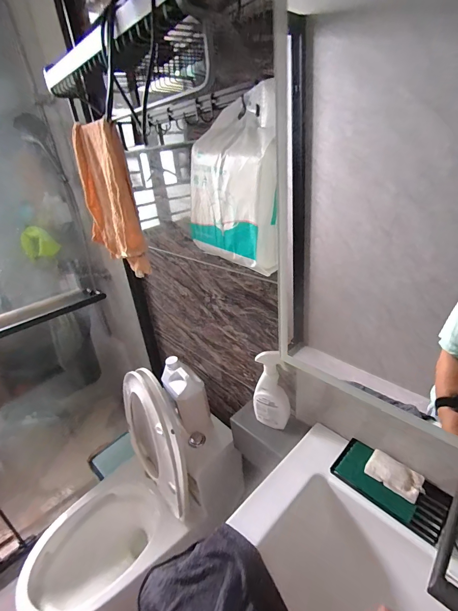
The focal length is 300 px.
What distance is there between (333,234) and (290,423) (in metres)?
1.427

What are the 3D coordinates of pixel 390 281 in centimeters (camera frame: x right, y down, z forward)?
(95.1, -13.9, 176.6)

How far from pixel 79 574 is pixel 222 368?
0.843 meters

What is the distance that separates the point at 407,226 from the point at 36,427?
91.44 inches

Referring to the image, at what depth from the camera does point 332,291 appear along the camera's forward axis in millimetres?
2049

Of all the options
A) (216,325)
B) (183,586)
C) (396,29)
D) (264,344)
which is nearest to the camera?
(183,586)

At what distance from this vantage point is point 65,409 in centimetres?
174.5

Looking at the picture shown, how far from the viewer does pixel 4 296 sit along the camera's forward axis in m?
1.761

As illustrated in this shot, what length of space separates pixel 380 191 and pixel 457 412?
4.374ft

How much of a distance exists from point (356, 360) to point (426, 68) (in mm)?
1572

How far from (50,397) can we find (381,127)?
2.286 metres

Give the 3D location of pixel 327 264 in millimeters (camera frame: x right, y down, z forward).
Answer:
(665, -279, 2017)

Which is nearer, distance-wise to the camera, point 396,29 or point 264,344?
point 264,344

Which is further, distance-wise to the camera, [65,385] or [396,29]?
[65,385]

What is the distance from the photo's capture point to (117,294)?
1.651 meters

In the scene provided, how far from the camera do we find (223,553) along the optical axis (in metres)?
0.549

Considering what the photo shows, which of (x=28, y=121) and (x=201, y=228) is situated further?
(x=28, y=121)

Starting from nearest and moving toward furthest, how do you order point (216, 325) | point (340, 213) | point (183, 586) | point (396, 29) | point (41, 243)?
point (183, 586) → point (216, 325) → point (396, 29) → point (41, 243) → point (340, 213)

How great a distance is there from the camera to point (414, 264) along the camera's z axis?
1.635m

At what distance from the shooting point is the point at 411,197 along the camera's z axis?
4.920ft

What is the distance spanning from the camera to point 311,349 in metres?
2.241

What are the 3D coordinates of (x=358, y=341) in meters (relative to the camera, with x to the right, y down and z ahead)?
(0.865, 0.244, 2.013)

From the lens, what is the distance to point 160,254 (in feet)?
3.579
